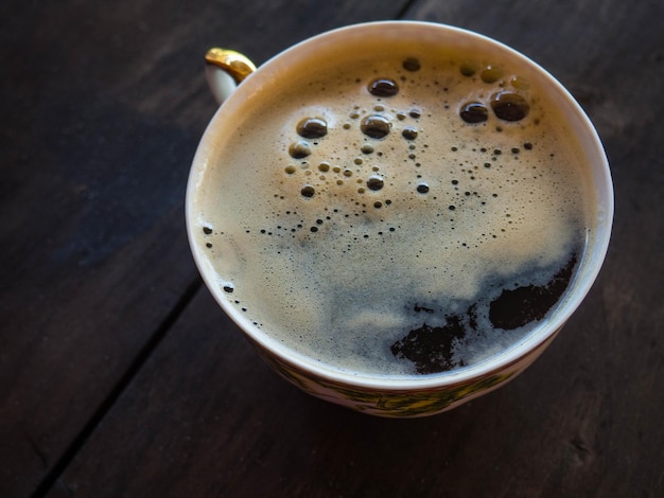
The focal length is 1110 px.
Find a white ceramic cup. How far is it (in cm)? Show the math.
Position in the image: (387, 387)
Edge pixels: (276, 56), (502, 384)
Size in pixels = sqrt((502 - 276)**2 + (384 - 56)**2) = 398 px
Physical size ~ 7.8 cm
Depth = focal length * physical size / size in pixels = 1110 * 7.8 / 398 = 21.8 cm
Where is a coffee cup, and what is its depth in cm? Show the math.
Position in the image: (397, 212)
Edge pixels: (190, 174), (607, 247)
Size in pixels = sqrt((607 - 190)**2 + (247 - 174)**2) = 423 px
Physical size ~ 8.7 cm
Depth = focal length * physical size / size in pixels = 1110 * 8.7 / 423 = 22.8 cm
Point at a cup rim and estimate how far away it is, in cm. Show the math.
Position in the image: (456, 373)
Edge pixels: (189, 189), (603, 259)
Size in pixels = sqrt((603 - 189)**2 + (259 - 189)**2) = 420 px
Physical size ~ 8.0 cm
Depth = focal length * physical size / size in pixels = 1110 * 8.0 / 420 = 21.1 cm
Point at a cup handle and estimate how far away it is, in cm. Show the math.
Position in the image: (226, 71)
Edge pixels: (214, 98), (234, 51)
Size in pixels = sqrt((234 - 214)**2 + (98 - 51)**2) = 51 px
Physical size ~ 1.1 cm
Depth = focal length * physical size / size in pixels = 1110 * 1.1 / 51 = 23.9 cm
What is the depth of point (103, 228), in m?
0.28
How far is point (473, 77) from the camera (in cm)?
24.2
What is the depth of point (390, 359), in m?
0.21
